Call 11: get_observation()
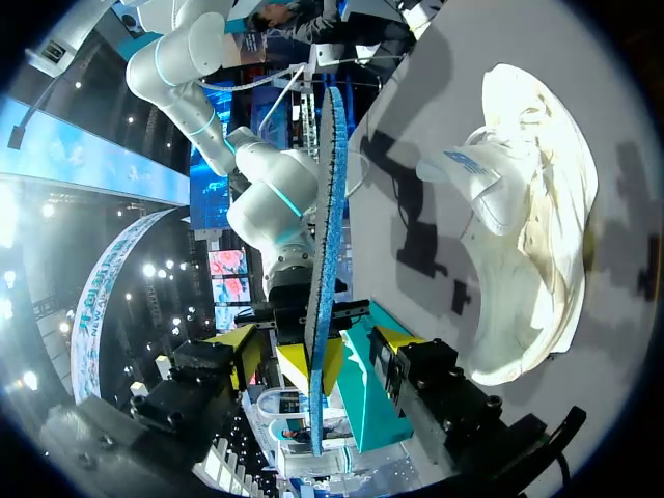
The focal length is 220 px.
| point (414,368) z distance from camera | 66 millimeters |
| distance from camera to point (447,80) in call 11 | 227 millimeters |
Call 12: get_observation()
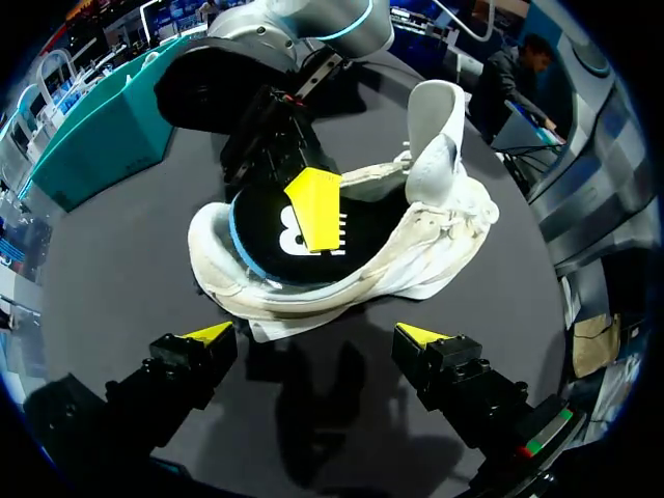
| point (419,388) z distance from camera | 73 millimeters |
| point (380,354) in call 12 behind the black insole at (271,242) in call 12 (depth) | 72 millimeters |
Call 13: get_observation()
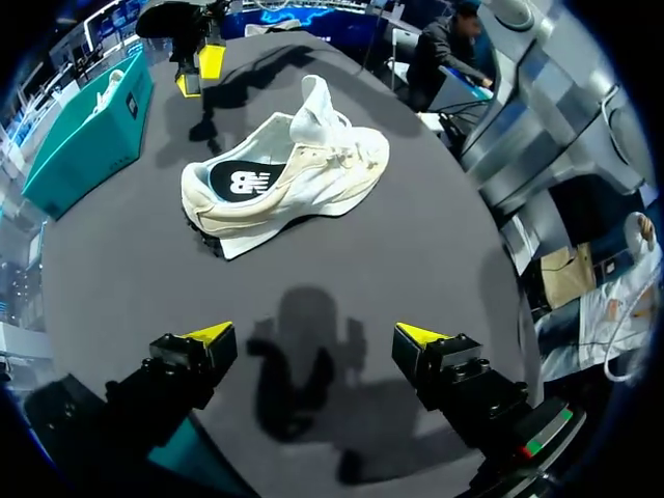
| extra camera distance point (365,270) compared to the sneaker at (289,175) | 82 millimeters |
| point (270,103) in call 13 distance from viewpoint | 360 millimeters |
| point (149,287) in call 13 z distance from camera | 221 millimeters |
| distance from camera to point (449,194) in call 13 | 350 millimeters |
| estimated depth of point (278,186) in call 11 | 361 millimeters |
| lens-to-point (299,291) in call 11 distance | 221 millimeters |
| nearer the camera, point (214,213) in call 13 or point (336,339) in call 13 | point (214,213) in call 13 |
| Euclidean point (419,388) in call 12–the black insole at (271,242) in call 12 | 96 millimeters |
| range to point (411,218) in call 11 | 435 millimeters |
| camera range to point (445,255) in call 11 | 327 millimeters |
